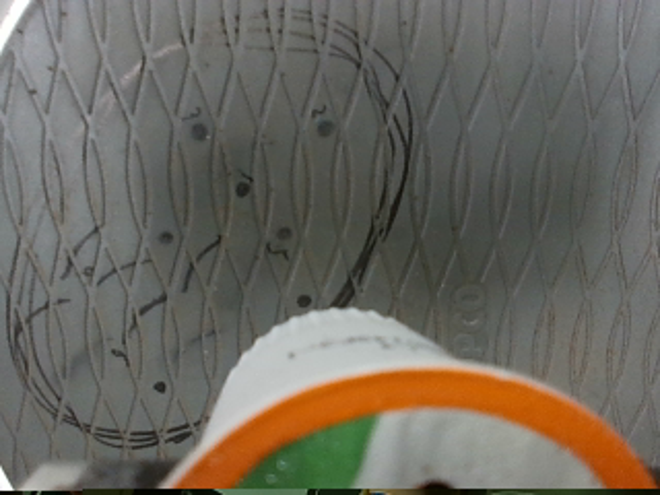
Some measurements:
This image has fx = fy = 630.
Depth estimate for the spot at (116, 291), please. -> 16.4 cm
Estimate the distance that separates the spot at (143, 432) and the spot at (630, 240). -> 13.9 cm
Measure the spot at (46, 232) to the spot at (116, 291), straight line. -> 2.2 cm
